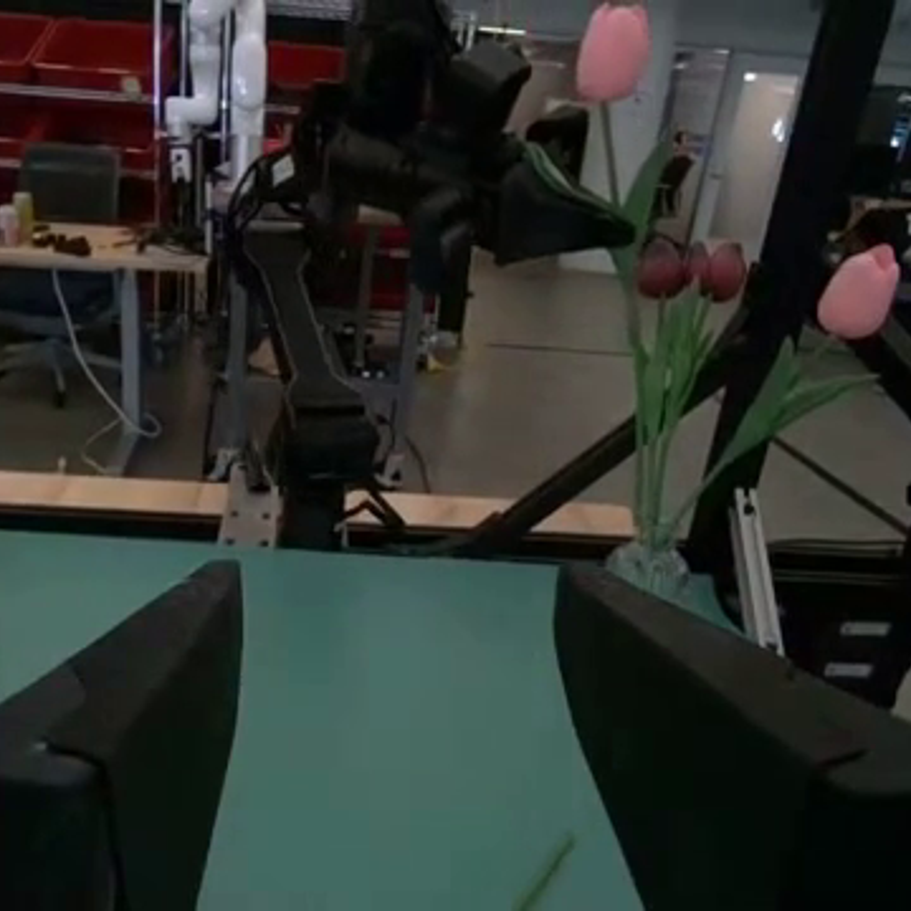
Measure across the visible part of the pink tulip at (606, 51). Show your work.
Real span ~ 3.8 cm
Opposite edges: (580, 51), (649, 51)
Apparent span = 649 - 580 = 69 px
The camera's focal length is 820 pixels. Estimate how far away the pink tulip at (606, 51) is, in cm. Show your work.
Distance from the camera = focal length * real span / apparent span = 820 * 3.8 / 69 = 45.2 cm
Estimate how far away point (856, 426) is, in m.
4.08
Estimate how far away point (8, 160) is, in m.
3.70
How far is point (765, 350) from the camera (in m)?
0.66
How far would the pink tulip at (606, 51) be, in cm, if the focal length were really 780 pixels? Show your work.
Distance from the camera = focal length * real span / apparent span = 780 * 3.8 / 69 = 43.0 cm
